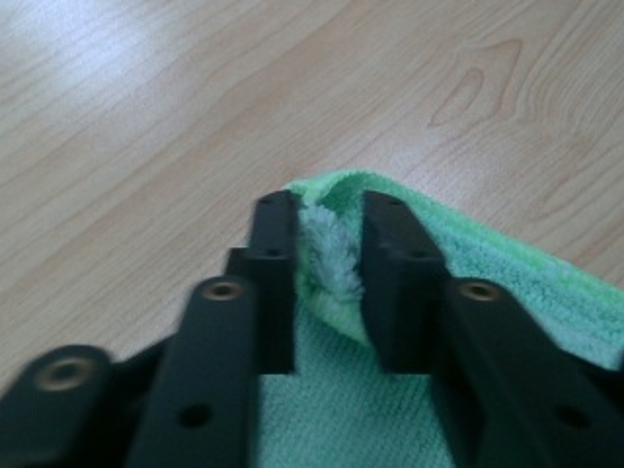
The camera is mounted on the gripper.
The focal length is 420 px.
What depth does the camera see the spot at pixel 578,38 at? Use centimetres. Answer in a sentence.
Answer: The spot at pixel 578,38 is at a depth of 17.5 centimetres.
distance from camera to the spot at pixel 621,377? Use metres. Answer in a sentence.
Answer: Measured from the camera, the spot at pixel 621,377 is 0.063 metres away.
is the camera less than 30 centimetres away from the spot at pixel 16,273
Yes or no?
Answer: yes
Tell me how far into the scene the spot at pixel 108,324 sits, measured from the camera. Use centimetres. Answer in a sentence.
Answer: Measured from the camera, the spot at pixel 108,324 is 12.4 centimetres away.
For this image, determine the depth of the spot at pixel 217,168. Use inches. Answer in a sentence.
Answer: Relative to the camera, the spot at pixel 217,168 sits at a depth of 5.8 inches.
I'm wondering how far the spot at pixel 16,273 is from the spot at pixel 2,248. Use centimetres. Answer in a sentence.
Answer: From the spot at pixel 2,248 to the spot at pixel 16,273 it is 1.1 centimetres.
